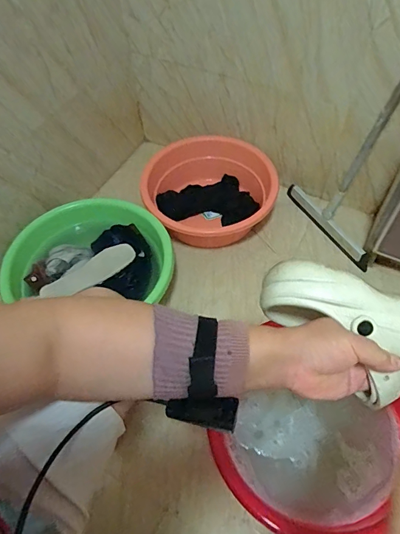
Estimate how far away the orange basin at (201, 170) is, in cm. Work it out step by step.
Edge pixels: (139, 190), (279, 190)
Real size: about 37.1 cm
Apparent size = 279 - 139 = 140 px
Focal length: about 400 px
Distance from the camera = focal length * real size / apparent size = 400 * 37.1 / 140 = 106.0 cm
